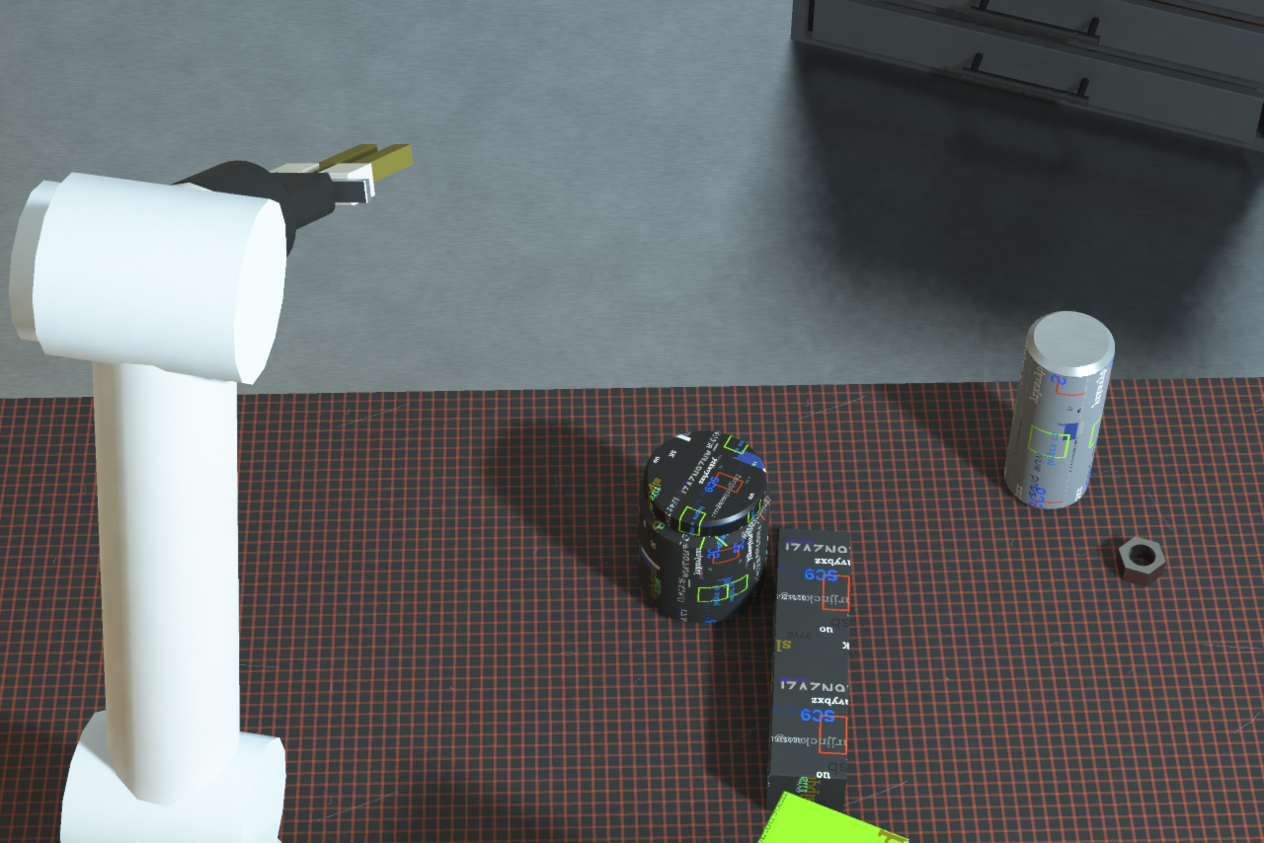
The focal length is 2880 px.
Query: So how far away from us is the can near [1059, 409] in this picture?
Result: 1.73 metres
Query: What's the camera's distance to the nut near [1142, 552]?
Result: 1.78 metres
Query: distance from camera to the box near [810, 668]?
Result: 1.68 metres
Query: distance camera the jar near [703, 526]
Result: 1.68 metres
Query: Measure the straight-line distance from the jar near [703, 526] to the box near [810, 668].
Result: 0.10 metres
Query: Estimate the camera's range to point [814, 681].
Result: 1.68 metres
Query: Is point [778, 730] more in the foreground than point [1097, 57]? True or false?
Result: true
